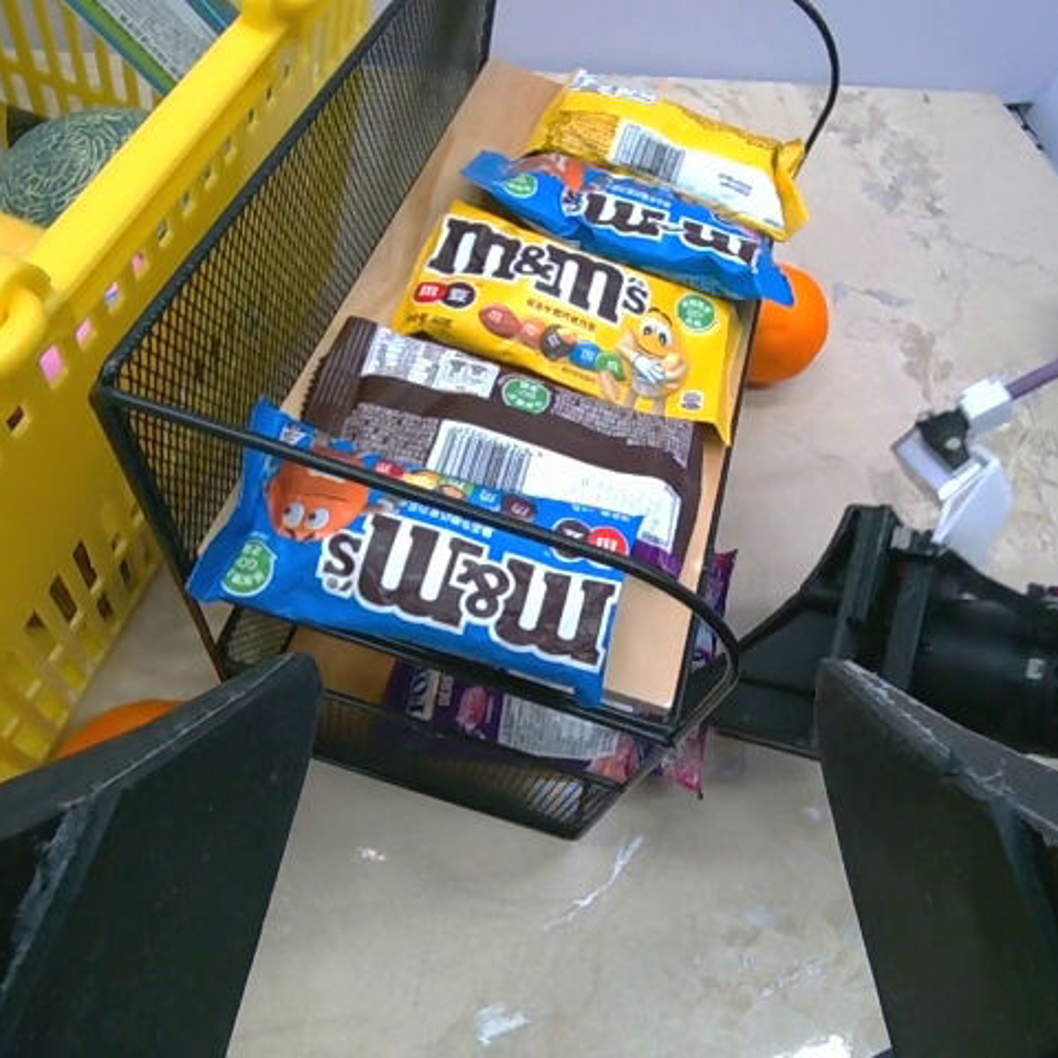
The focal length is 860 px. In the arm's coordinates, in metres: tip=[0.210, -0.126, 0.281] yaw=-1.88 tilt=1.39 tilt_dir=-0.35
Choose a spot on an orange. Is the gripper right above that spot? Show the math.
Orange: at (790, 331)
Going straight down, the gripper lands at: (438, 902)
Gap right in the image ≈ 0.174 m
Gap up in the image ≈ 0.317 m
Image right, in the arm's axes = (cos(yaw), sin(yaw)) = (cos(-1.88), sin(-1.88)) = (-0.304, -0.953)
Image up, in the arm's axes = (-sin(yaw), cos(yaw)) = (0.953, -0.304)
Move = gap right × image right + gap up × image up = 0.174 × (-0.304, -0.953) + 0.317 × (0.953, -0.304) = (0.249, -0.262) m
Goal = tip + move = (0.210, -0.126) + (0.249, -0.262) = (0.459, -0.388) m
Length of the move = √(0.249² + (-0.262)²) = 0.361 m
Lined up (within 0.02 m)? 0.361 ≥ 0.02, so no
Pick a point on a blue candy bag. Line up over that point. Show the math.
Blue candy bag: at (620, 219)
Going straight down, the gripper lands at: (438, 902)
Gap right in the image ≈ 0.034 m
Gap up in the image ≈ 0.225 m
Image right, in the arm's axes = (cos(yaw), sin(yaw)) = (cos(-1.88), sin(-1.88)) = (-0.304, -0.953)
Image up, in the arm's axes = (-sin(yaw), cos(yaw)) = (0.953, -0.304)
Move = gap right × image right + gap up × image up = 0.034 × (-0.304, -0.953) + 0.225 × (0.953, -0.304) = (0.204, -0.101) m
Goal = tip + move = (0.210, -0.126) + (0.204, -0.101) = (0.414, -0.227) m
Length of the move = √(0.204² + (-0.101)²) = 0.228 m
Already lined up (within 0.02 m)? 0.228 ≥ 0.02, so no
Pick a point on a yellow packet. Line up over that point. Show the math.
Yellow packet: at (613, 331)
Going straight down, the gripper lands at: (438, 902)
Gap right in the image ≈ 0.032 m
Gap up in the image ≈ 0.170 m
Image right, in the arm's axes = (cos(yaw), sin(yaw)) = (cos(-1.88), sin(-1.88)) = (-0.304, -0.953)
Image up, in the arm's axes = (-sin(yaw), cos(yaw)) = (0.953, -0.304)
Move = gap right × image right + gap up × image up = 0.032 × (-0.304, -0.953) + 0.170 × (0.953, -0.304) = (0.152, -0.082) m
Goal = tip + move = (0.210, -0.126) + (0.152, -0.082) = (0.362, -0.208) m
Length of the move = √(0.152² + (-0.082)²) = 0.173 m
Already lined up (within 0.02 m)? 0.173 ≥ 0.02, so no
